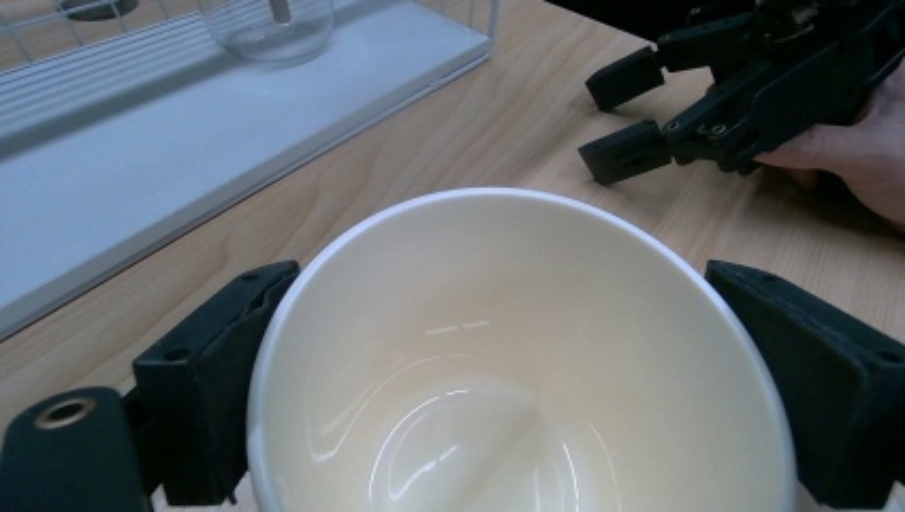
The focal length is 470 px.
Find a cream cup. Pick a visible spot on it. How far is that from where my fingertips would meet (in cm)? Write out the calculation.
Where the fingertips would meet: at (492, 287), depth ≈ 11.4 cm
Cream cup: at (521, 363), depth ≈ 12.0 cm
Forward = object depth - fingertip depth = 12.0 - 11.4 = 0.6 cm
Right of the fingertips ≈ 0.8 cm
Down from the fingertips ≈ 2.0 cm
Total distance = √(forward² + right² + down²) = √(0.6² + 0.8² + 2.0²) = 2.2 cm
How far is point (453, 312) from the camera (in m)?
0.110
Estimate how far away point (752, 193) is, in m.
0.254
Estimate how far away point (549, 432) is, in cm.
11.7
